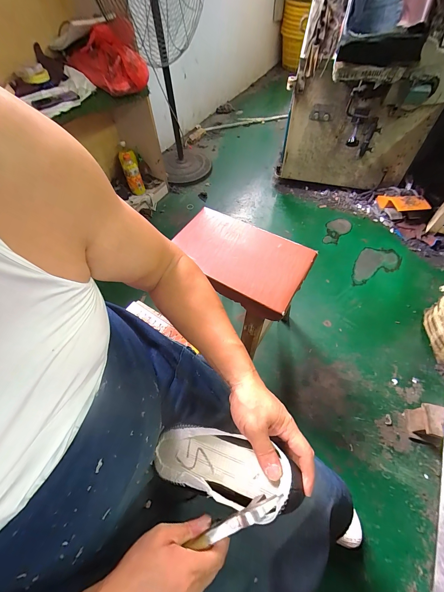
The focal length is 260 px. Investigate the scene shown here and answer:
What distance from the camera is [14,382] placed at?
0.196 metres

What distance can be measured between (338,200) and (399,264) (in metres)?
0.552

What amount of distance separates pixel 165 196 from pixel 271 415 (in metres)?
1.708

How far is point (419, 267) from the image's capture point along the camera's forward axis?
1.325m

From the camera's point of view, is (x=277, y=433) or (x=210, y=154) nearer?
(x=277, y=433)

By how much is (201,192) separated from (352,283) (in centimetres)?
108.1

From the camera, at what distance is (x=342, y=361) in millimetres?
1039

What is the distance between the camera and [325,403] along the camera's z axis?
94.3 cm

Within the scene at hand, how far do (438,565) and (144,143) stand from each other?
186.8cm

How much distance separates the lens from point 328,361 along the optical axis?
1.037 metres

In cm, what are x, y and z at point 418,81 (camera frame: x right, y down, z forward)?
(82.1, -89.6, 107.8)

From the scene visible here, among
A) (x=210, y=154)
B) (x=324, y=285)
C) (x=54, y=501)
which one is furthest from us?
(x=210, y=154)

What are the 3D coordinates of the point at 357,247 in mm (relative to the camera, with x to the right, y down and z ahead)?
(732, -264, 1391)

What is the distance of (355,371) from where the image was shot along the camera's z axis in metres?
1.018

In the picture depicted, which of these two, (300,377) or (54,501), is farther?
(300,377)

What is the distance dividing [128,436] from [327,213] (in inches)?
61.87

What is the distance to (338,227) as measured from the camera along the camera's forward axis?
1467 mm

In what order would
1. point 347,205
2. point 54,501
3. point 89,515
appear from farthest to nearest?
point 347,205
point 89,515
point 54,501

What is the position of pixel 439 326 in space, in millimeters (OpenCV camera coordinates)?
(857, 121, 1016)

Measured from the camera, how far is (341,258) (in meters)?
1.349

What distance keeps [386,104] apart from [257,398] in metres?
1.542

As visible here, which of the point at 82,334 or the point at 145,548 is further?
the point at 145,548

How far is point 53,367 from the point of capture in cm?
21.8
